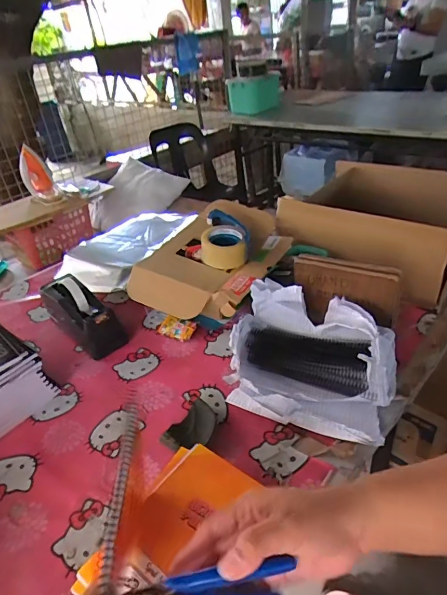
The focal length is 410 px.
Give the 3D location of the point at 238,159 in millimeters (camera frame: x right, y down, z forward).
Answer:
(104, -932, 2775)

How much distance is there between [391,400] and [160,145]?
203.9cm

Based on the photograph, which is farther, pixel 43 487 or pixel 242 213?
pixel 242 213

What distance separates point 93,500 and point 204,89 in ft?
8.748

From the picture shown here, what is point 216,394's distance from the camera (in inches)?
27.24

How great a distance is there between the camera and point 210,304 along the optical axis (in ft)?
2.709

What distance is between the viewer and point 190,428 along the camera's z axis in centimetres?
62.8

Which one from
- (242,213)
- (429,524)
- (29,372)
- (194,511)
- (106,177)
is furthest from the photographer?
(106,177)

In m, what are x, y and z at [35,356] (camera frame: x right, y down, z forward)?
(-0.312, 0.098, 0.680)

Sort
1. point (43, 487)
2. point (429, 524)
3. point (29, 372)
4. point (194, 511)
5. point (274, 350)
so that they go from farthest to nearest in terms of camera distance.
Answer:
point (274, 350)
point (29, 372)
point (43, 487)
point (194, 511)
point (429, 524)

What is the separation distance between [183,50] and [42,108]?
2.537 feet

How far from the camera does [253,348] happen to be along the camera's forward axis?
2.484 feet

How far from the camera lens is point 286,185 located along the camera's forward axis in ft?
8.151

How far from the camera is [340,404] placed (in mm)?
627

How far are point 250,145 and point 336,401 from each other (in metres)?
2.289

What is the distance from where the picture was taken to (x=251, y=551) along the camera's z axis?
285 mm

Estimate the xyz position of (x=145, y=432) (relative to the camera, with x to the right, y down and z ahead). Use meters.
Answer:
(-0.122, 0.211, 0.644)

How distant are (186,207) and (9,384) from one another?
1.249 m

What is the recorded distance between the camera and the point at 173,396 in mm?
699

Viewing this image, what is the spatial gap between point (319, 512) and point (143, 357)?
1.744 feet

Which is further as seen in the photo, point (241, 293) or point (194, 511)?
point (241, 293)

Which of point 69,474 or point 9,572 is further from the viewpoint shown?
point 69,474

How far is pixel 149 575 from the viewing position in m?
0.437
